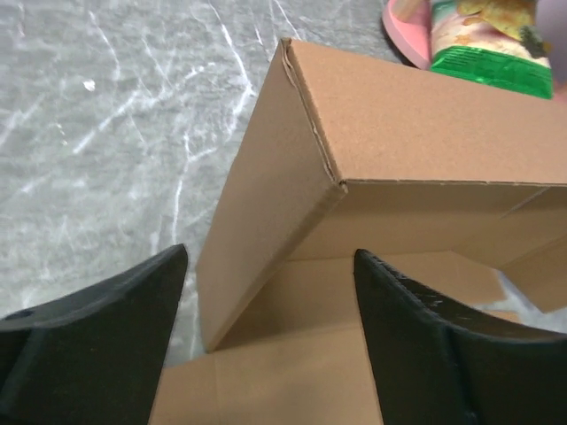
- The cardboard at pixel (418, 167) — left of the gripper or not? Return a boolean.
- False
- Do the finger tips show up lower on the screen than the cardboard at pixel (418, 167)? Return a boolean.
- True
